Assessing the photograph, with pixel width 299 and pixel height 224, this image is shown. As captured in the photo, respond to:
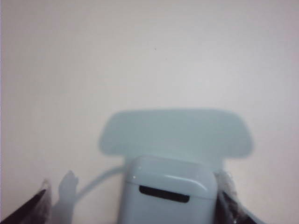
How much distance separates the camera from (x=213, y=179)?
9.6cm

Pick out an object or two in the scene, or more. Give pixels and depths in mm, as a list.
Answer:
- wireless headphone case (168, 193): 91 mm

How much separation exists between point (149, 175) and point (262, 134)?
0.06 metres

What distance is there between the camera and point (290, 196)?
9.9 cm

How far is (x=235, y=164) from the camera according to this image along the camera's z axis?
10.8 cm

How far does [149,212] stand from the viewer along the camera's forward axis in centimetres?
9.1

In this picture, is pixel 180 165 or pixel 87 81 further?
pixel 87 81

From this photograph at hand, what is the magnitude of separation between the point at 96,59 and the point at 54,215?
0.10m

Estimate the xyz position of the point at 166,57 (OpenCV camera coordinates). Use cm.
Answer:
(0.9, -3.4, 13.4)

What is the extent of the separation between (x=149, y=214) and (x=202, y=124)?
0.05m

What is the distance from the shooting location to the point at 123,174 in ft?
0.39

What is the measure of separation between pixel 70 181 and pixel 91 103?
49 mm

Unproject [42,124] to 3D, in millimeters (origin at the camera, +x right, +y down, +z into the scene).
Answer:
(-73, 9, 143)

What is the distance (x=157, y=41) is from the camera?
13.9 cm

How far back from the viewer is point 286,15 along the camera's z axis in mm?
123

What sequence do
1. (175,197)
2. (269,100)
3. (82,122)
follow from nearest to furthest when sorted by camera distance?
(175,197) → (269,100) → (82,122)

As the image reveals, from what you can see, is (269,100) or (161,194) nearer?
(161,194)

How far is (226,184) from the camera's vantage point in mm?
107
